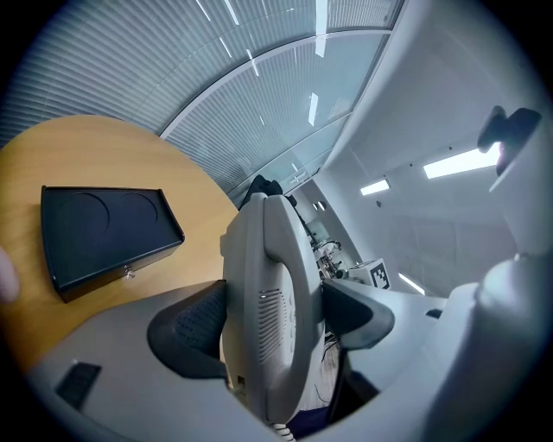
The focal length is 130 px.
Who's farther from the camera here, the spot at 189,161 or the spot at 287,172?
the spot at 287,172
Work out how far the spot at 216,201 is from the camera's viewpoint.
2.0 feet
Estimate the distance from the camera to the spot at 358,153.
10.1 feet
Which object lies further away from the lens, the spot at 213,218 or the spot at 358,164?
the spot at 358,164
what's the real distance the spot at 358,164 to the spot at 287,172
8.2 feet
